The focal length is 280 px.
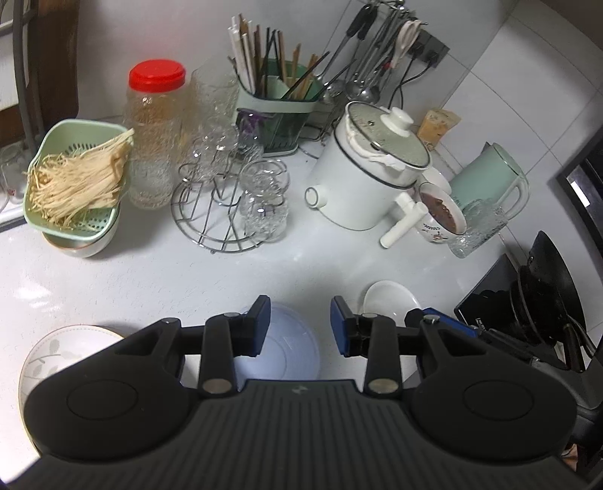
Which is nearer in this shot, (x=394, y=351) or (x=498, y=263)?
(x=394, y=351)

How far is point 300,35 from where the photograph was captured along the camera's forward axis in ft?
1.486

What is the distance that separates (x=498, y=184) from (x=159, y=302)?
78.2cm

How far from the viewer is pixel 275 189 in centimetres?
33.7

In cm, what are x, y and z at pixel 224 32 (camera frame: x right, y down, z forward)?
(-13.0, -34.8, 37.8)

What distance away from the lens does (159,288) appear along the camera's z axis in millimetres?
329

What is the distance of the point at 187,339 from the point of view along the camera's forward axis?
0.298ft

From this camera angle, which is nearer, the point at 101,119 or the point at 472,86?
the point at 101,119

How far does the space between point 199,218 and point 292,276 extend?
16.6 cm

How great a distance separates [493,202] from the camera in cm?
55.1

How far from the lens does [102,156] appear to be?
0.223 metres

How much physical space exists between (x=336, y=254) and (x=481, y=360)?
0.417 meters

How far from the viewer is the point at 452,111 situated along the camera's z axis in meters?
0.837

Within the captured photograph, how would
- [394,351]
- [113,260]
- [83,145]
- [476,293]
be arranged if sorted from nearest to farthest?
[394,351] → [83,145] → [113,260] → [476,293]

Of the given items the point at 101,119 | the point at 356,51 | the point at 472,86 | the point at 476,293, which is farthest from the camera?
the point at 472,86

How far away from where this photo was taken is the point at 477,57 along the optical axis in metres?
0.710

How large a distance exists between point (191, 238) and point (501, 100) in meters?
1.027

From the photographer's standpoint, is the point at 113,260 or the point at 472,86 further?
the point at 472,86

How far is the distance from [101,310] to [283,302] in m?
0.250

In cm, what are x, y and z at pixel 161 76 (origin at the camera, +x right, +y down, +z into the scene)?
(-20.0, -23.0, 32.2)

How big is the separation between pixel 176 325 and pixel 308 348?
26.5cm

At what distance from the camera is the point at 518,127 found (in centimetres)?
69.1

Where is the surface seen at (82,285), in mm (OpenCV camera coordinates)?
(-282, 62, 282)
